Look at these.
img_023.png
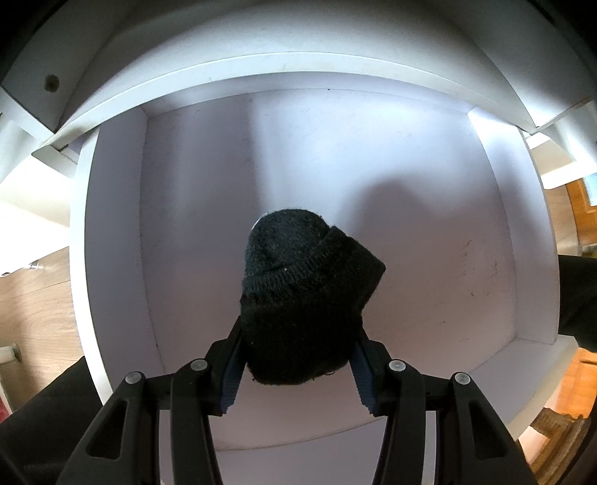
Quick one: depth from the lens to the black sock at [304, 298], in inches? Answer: 3.4 inches
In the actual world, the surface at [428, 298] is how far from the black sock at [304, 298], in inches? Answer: 6.0 inches
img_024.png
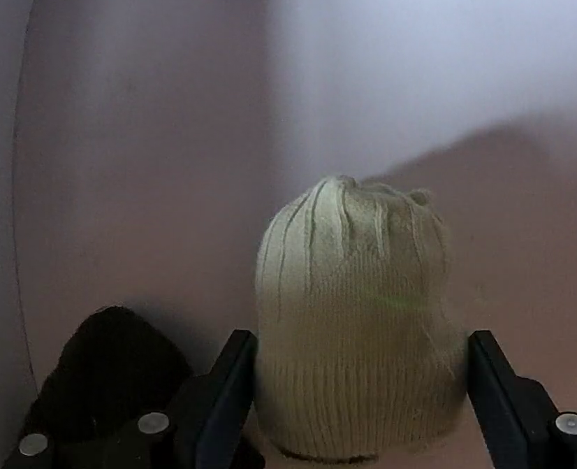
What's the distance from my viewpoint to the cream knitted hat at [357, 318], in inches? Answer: 3.4 inches
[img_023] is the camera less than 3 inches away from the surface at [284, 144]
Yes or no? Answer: no
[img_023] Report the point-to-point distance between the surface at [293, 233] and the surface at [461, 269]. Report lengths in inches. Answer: 7.6 inches
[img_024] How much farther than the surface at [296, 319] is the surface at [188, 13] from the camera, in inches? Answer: 2.1 inches
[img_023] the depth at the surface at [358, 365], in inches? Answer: 3.3 inches
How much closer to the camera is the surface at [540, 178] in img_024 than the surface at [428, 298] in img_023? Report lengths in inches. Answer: 1.7 inches
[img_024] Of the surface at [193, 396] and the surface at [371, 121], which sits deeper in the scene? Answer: the surface at [371, 121]
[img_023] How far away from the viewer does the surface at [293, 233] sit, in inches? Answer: 3.8 inches
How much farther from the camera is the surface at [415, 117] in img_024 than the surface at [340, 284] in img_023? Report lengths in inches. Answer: 2.1 inches
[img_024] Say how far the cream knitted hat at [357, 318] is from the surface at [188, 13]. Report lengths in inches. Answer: 5.0 inches
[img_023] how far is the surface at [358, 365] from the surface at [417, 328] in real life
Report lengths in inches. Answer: 5.1 inches
